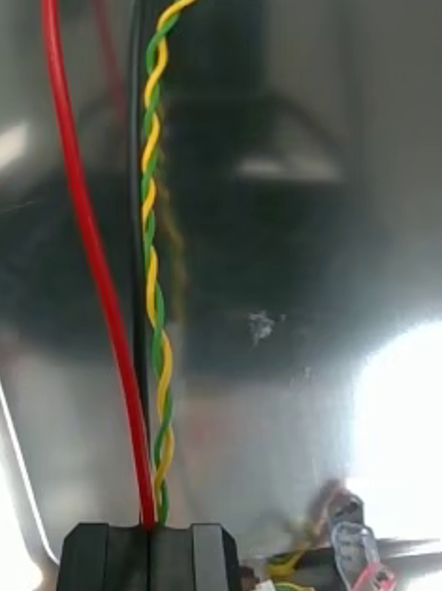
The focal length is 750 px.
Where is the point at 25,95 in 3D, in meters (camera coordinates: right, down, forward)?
(-0.033, -0.034, 0.120)

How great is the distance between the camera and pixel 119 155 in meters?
0.12

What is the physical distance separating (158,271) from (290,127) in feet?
0.11

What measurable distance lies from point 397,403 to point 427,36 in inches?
2.58

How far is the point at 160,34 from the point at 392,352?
69 mm

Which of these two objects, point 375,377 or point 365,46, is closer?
point 365,46

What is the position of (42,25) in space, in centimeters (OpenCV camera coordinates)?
(-2.9, -4.4, 11.6)

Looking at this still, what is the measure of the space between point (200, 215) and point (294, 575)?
2.96 inches

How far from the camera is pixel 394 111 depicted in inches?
4.84

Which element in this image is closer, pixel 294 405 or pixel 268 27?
pixel 268 27

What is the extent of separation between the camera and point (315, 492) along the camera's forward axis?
0.15m

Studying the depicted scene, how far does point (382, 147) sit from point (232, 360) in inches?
1.83

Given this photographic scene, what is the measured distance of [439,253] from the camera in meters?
0.13

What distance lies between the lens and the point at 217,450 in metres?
0.15

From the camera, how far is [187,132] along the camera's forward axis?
0.405ft

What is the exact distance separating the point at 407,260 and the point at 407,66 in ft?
0.11

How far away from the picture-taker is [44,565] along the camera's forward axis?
15.6cm

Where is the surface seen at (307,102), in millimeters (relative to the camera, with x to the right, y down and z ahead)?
(14, -32, 122)

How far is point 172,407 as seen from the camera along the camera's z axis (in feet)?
0.47

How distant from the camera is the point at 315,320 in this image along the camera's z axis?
5.38 inches

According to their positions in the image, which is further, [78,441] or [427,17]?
[78,441]
